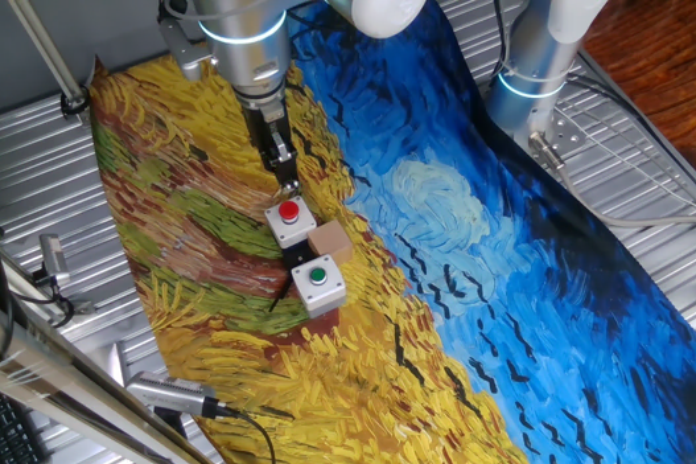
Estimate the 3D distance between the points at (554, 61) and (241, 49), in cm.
55.0
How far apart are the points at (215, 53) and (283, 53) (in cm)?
7.9
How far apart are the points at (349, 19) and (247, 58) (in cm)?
13.5
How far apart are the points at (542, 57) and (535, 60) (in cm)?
1.2
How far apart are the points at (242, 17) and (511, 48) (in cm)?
53.5
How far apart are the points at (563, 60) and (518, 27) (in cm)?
9.3
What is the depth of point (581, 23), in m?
0.938
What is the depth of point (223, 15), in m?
0.647
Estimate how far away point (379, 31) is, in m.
0.643
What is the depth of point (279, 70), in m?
0.743
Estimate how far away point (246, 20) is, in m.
0.656
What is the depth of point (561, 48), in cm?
97.9
